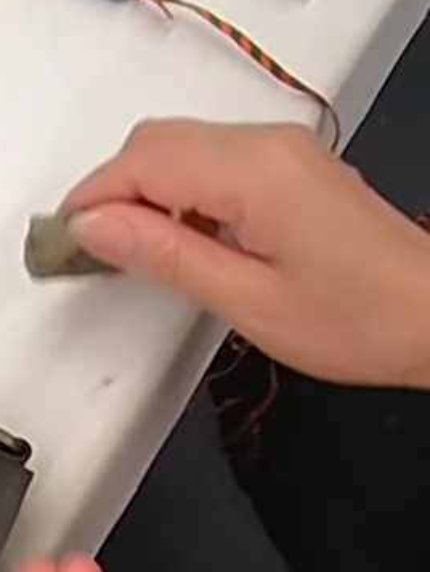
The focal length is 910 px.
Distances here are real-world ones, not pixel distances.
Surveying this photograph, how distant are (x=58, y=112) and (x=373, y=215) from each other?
0.15m

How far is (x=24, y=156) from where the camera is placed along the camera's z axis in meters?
0.35

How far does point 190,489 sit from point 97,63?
2.652ft

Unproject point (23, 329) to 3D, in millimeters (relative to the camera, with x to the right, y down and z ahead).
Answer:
(-68, 15, 318)

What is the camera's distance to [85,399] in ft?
1.01

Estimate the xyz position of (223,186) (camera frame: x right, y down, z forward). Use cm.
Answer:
(0.2, -2.8, 25.9)

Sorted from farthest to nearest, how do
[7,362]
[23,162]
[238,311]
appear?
[23,162]
[7,362]
[238,311]

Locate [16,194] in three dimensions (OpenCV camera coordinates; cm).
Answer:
(-7.6, -3.5, 34.0)

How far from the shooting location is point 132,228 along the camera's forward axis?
268mm

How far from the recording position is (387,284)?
0.873 ft

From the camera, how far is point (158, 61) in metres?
0.37

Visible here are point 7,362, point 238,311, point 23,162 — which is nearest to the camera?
point 238,311

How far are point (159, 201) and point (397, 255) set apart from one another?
0.07 m

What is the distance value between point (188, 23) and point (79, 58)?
0.154 feet

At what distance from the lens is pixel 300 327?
267mm

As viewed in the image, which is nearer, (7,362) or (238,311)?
(238,311)

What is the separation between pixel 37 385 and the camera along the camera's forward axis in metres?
0.31

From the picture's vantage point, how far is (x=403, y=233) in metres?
0.28

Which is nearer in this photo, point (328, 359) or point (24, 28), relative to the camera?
point (328, 359)

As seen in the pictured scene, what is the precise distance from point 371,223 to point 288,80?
0.11 metres

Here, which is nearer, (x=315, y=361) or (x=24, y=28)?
(x=315, y=361)

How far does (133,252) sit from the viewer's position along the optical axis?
0.27 meters

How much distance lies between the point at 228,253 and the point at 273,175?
28 mm
